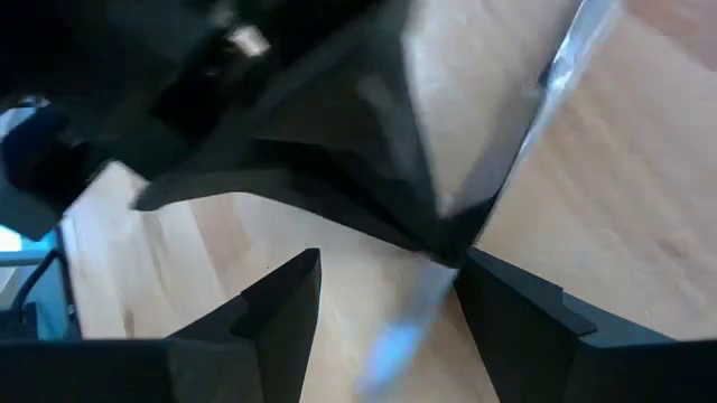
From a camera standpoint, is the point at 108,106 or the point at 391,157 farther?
the point at 391,157

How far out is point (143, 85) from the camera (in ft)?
0.20

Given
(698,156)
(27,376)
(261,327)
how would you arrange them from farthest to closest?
(698,156) → (261,327) → (27,376)

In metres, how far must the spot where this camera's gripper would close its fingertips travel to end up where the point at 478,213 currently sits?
0.03

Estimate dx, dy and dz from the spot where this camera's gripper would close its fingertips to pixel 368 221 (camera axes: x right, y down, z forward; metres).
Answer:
(-0.008, -0.013, -0.001)

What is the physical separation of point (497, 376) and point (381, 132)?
0.06 meters

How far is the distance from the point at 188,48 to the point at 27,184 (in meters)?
0.06

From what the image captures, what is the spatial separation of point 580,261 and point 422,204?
0.142ft

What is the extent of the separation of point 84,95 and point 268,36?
0.109 feet

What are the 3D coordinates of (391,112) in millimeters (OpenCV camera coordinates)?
(7, -20, 78)

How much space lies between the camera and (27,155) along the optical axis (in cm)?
8.5

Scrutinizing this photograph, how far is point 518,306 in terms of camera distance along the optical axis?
0.07 metres

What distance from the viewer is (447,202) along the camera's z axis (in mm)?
116

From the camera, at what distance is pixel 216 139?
7.6 centimetres

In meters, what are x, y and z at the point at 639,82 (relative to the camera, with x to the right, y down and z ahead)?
(0.072, -0.031, 0.092)

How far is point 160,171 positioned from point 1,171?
0.125 ft

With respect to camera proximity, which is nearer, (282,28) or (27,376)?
(27,376)

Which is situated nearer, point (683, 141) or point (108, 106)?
point (108, 106)

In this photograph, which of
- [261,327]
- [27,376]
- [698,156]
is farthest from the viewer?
[698,156]

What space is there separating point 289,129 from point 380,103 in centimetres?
2.0

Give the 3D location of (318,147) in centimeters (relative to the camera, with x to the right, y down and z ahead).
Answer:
(-1.0, -1.4, 9.2)

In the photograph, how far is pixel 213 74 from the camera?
0.251 feet

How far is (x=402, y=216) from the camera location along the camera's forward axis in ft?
0.35

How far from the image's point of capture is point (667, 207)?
3.40 inches

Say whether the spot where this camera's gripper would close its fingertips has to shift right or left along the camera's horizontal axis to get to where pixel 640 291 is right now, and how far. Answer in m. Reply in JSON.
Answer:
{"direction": "right", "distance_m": 0.057}

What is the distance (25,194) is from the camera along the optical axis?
8.4cm
